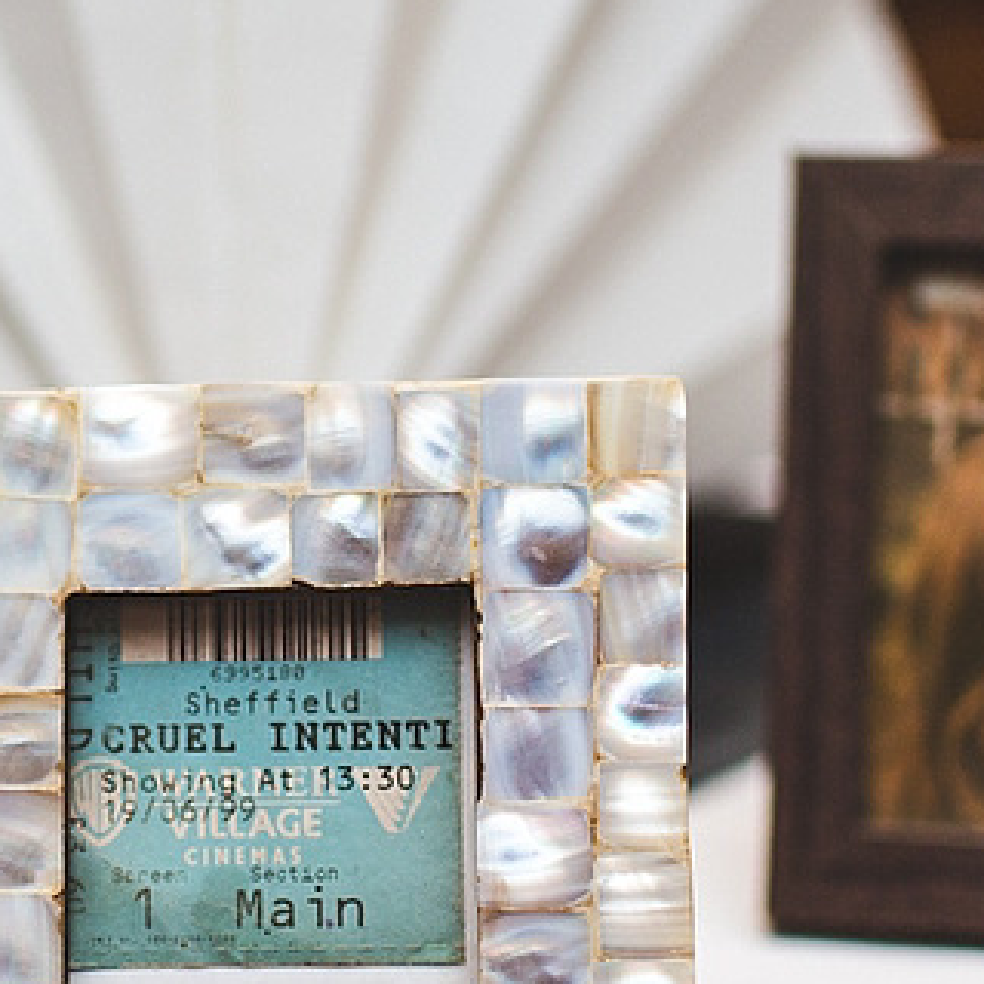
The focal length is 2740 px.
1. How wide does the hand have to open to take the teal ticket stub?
6.1 centimeters
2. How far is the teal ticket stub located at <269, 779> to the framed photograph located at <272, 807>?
0.4 centimeters
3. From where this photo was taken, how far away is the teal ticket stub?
43.9 centimeters
